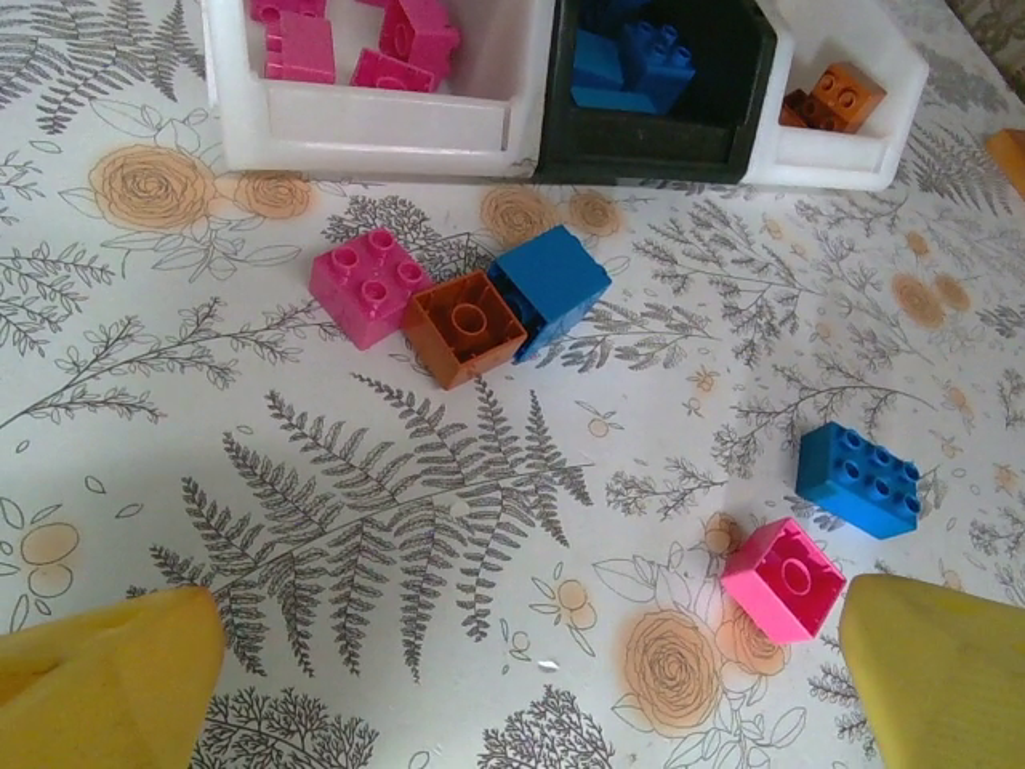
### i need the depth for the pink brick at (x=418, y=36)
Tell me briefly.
Maybe 26.9 cm.

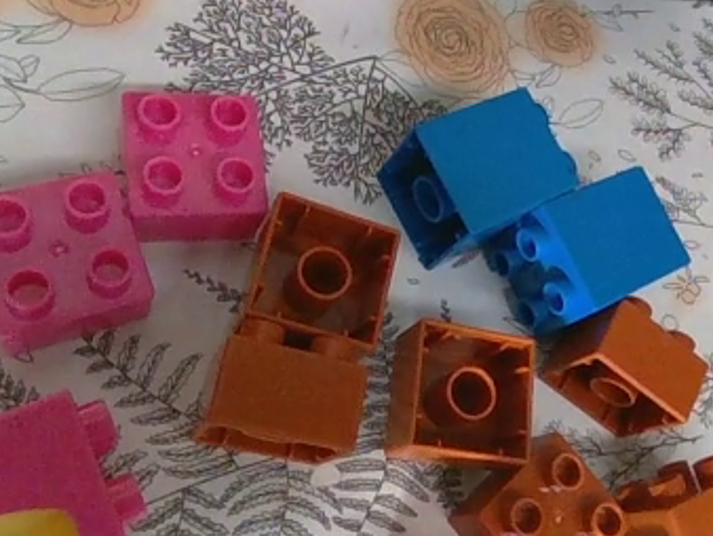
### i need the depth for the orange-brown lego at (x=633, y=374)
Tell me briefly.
Maybe 21.1 cm.

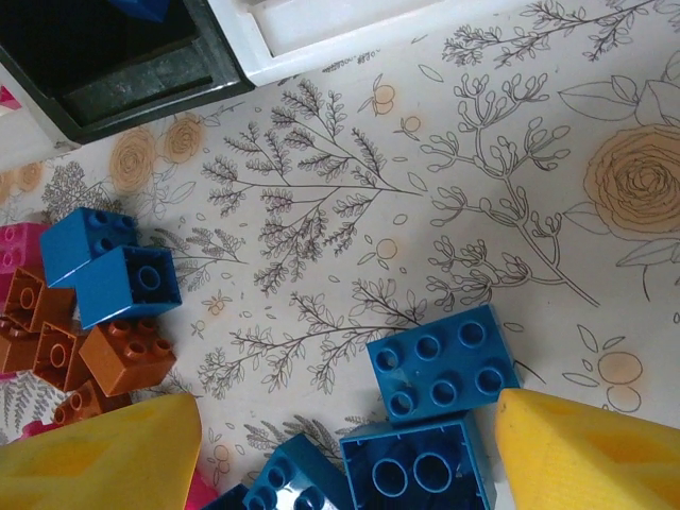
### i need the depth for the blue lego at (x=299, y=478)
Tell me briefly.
Maybe 16.5 cm.

